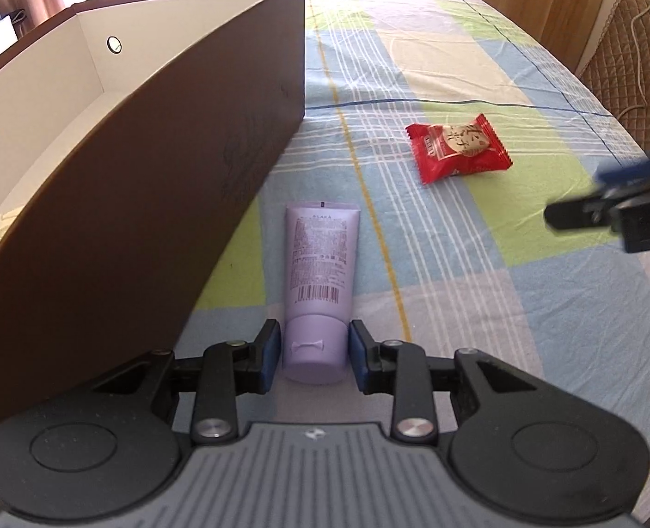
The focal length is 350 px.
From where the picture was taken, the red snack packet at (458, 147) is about 218 mm away.
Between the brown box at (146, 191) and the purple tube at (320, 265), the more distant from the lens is the purple tube.
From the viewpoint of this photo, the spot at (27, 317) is 68 mm away.
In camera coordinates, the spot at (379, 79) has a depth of 301 mm.
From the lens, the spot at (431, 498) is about 44 mm away.
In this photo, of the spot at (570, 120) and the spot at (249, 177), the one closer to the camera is the spot at (249, 177).
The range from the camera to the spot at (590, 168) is 252 mm.
